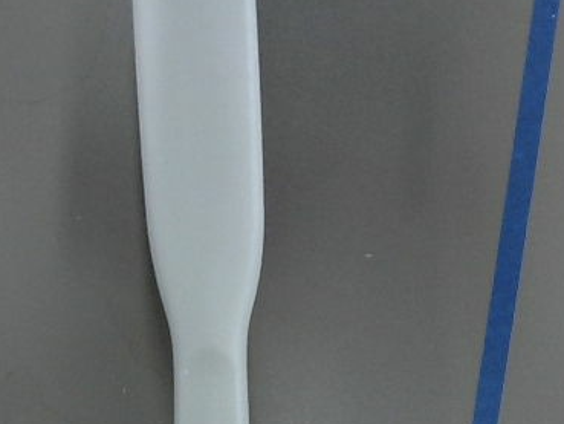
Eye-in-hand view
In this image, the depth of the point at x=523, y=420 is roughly 0.289 m.
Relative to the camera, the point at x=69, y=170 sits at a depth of 0.273 m.
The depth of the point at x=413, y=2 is 0.278 m.
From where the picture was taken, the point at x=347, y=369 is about 0.284 m away.
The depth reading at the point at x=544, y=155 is 0.284 m.
